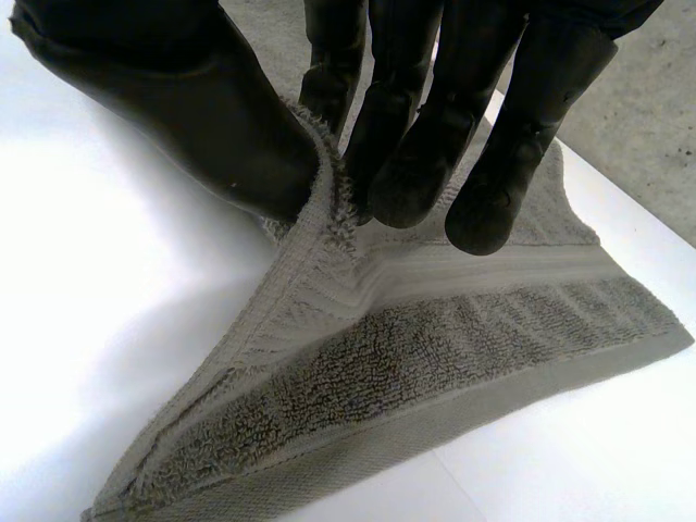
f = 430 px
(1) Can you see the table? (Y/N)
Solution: Y.
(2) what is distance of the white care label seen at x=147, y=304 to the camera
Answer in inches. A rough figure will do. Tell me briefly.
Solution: This photo doesn't show any white care label.
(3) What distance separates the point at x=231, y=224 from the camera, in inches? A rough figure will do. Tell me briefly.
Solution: 8 in.
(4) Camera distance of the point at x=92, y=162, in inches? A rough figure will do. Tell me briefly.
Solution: 8 in, roughly.
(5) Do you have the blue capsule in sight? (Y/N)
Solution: N.
